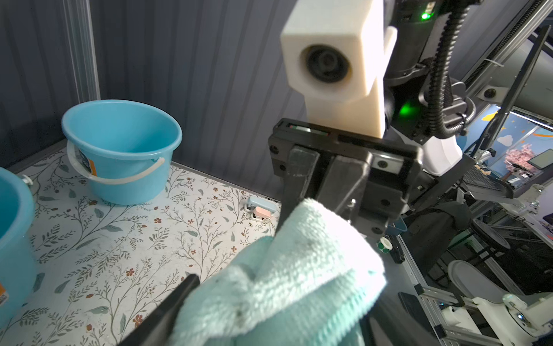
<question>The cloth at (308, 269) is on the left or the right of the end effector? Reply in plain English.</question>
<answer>To center on the cloth at (308, 269), the arm must translate right.</answer>
